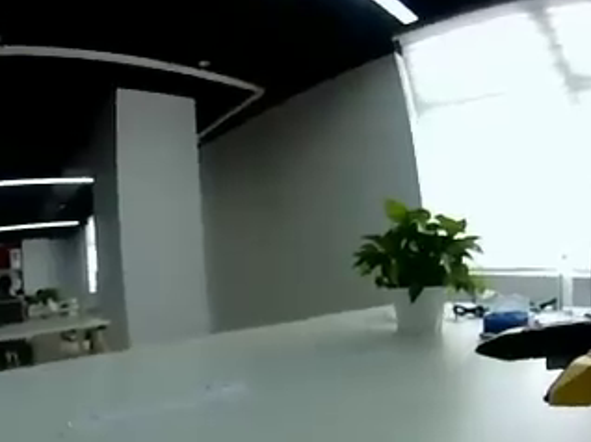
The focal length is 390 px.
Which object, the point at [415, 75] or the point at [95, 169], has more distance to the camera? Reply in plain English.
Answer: The point at [95, 169], it's more distant.
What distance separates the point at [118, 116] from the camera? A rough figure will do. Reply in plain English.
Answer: Looks like 3.1 m.
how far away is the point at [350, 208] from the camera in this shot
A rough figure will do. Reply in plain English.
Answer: Roughly 3.0 m from the viewpoint.
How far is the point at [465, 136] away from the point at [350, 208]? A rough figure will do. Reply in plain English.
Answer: 1.0 m or so.
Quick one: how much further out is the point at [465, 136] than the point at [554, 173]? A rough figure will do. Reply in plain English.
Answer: The point at [465, 136] is farther by 0.4 m.
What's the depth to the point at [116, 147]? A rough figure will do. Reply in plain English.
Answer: The depth is 3.1 m.
